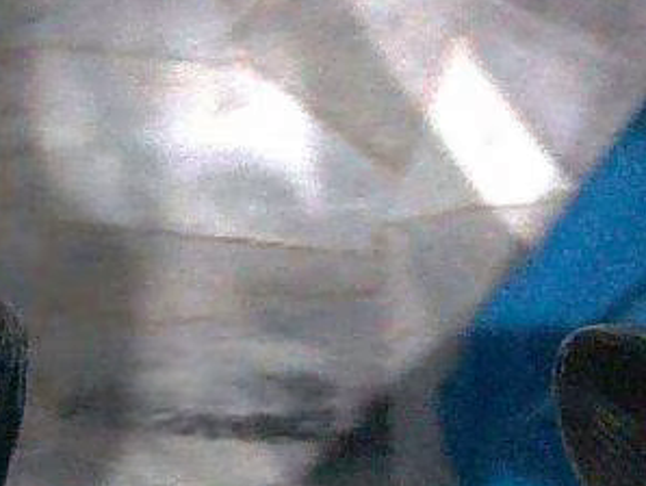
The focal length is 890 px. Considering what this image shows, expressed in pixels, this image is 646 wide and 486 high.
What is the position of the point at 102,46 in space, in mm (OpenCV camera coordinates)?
(-191, -169, 752)

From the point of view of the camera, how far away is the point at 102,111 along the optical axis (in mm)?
727

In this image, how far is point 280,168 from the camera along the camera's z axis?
2.400 ft

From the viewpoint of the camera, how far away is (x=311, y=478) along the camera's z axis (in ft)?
2.147

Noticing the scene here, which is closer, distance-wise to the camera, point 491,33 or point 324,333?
point 324,333

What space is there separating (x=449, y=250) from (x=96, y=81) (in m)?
0.330

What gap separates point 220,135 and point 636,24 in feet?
1.347

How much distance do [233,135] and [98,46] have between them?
14.4 centimetres

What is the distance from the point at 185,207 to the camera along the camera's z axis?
27.74 inches

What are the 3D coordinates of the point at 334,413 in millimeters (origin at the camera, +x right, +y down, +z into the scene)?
(8, 133, 674)

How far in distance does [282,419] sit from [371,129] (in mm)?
261

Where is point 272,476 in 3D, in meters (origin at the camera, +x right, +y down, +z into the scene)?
(-0.039, 0.176, 0.649)

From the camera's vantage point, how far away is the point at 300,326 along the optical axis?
691 mm

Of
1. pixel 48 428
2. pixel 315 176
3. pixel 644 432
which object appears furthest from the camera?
pixel 315 176

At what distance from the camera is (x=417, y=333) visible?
27.95 inches

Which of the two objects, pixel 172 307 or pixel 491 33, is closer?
pixel 172 307

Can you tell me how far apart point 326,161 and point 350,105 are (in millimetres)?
58

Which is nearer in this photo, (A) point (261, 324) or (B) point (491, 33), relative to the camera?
(A) point (261, 324)

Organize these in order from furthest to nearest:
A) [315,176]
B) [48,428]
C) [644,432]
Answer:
[315,176]
[48,428]
[644,432]

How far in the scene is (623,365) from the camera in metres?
0.091

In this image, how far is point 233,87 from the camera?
74.9cm

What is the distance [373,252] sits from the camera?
0.724 metres

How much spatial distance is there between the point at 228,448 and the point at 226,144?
0.250 m
